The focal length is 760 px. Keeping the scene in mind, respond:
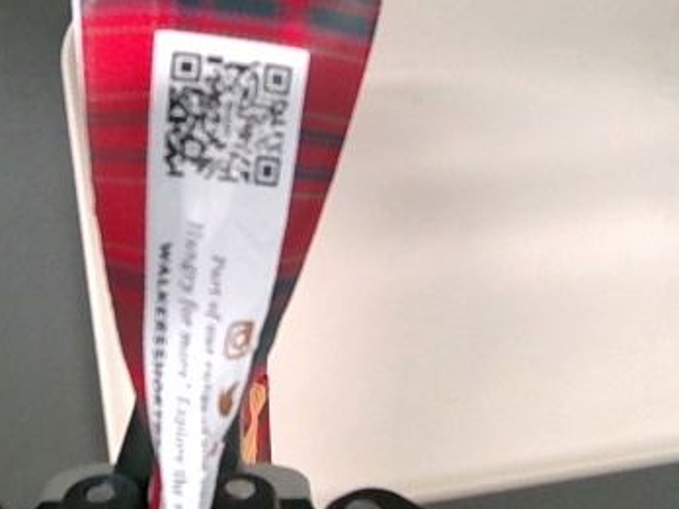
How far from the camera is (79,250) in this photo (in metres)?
0.34

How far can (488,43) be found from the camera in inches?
14.71

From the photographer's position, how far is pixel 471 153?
1.247 ft

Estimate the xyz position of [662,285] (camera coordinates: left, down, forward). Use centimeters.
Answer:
(-16.4, 1.5, 41.8)

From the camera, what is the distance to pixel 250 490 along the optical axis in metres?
0.12

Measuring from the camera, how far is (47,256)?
339mm

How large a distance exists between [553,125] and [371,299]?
125 millimetres

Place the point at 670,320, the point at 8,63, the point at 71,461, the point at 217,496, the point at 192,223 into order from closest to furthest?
the point at 192,223
the point at 217,496
the point at 8,63
the point at 71,461
the point at 670,320

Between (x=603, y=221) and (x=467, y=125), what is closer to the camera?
(x=467, y=125)

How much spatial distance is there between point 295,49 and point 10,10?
279mm

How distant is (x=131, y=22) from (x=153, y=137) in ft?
0.05

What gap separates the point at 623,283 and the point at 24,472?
31.2 cm

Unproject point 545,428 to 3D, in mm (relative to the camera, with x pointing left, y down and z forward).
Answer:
(-103, 88, 414)

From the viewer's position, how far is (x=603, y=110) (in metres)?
0.39

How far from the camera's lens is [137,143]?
9.1cm

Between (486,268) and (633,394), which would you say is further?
(633,394)

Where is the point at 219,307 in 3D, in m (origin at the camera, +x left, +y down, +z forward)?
(0.016, 0.007, 0.098)

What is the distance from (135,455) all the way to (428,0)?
0.29 meters

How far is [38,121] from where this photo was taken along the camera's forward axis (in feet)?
1.08

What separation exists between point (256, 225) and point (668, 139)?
36.0 cm

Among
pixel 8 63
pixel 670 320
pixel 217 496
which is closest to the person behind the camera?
pixel 217 496

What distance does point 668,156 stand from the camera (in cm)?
40.6
